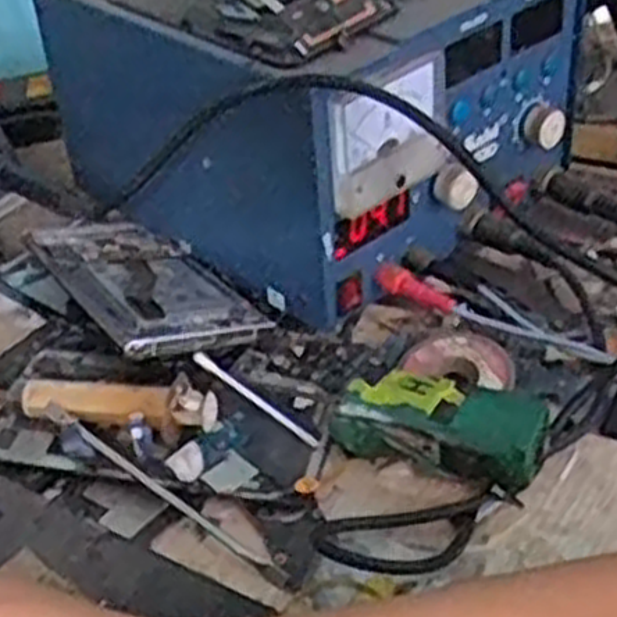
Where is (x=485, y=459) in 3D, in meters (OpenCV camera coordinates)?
(0.070, 0.060, 0.429)

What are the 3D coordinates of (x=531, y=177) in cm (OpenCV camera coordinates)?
(11.7, -6.9, 57.9)

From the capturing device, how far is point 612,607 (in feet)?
1.033

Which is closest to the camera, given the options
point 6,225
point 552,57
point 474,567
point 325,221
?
point 474,567

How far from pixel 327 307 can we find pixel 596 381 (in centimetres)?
12.8

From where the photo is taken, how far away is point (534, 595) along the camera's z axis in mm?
320

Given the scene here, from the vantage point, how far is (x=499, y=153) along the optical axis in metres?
0.563

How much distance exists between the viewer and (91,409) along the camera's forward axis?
1.521 ft

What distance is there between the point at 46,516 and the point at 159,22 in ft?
0.772

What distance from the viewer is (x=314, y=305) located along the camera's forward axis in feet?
1.708

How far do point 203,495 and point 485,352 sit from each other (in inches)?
5.75

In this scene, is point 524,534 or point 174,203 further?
point 174,203

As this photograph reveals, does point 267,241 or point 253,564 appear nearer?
point 253,564

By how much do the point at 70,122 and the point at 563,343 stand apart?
31.3cm

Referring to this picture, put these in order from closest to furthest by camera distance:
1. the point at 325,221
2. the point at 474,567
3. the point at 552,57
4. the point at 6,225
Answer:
the point at 474,567, the point at 325,221, the point at 552,57, the point at 6,225

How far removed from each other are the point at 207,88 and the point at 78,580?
9.04 inches

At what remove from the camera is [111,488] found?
455 mm

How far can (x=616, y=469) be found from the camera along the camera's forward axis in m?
0.451

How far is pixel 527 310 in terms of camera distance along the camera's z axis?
0.527 metres

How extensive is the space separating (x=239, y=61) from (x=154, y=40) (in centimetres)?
6.2

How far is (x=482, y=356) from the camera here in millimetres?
495

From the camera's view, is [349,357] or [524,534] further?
[349,357]

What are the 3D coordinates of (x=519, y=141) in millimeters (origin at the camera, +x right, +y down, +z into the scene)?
(108, -86, 564)
